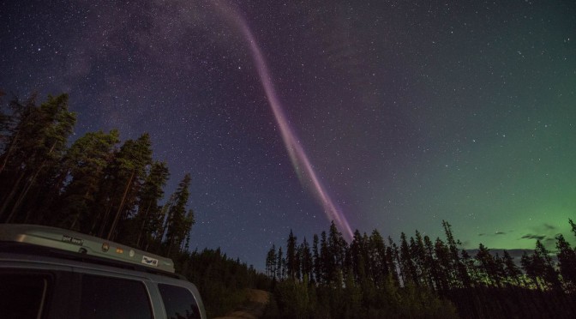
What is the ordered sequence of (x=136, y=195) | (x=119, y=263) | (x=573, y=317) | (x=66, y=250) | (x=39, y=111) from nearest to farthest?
(x=66, y=250), (x=119, y=263), (x=39, y=111), (x=136, y=195), (x=573, y=317)

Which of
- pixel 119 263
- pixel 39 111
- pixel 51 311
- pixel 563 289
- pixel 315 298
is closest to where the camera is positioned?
pixel 51 311

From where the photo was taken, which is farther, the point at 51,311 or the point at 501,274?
the point at 501,274

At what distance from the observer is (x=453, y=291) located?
69438mm

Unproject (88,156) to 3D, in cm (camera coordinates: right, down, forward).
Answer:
(-2495, -38, 3250)

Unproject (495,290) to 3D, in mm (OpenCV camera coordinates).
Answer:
(56168, 35468, 70438)

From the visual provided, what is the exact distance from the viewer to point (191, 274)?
2411 centimetres

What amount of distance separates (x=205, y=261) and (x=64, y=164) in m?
21.2

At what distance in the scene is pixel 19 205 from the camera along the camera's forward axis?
2958 centimetres

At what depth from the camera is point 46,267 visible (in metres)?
2.11

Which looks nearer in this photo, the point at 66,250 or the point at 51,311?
the point at 51,311

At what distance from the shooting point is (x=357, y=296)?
19.7m

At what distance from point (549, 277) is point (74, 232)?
110m

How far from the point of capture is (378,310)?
58.4 feet

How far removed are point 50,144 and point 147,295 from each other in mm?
38564

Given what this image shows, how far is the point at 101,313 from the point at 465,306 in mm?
85515

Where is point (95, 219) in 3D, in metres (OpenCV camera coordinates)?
(-23.88, 7.50, 32.22)

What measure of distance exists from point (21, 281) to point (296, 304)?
1747 centimetres

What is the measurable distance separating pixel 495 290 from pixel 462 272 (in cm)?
1239

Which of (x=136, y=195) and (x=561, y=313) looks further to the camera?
(x=561, y=313)

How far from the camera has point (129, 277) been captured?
3.13 meters

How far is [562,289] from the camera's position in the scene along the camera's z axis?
7194cm

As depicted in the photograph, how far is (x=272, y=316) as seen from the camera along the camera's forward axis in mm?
17828
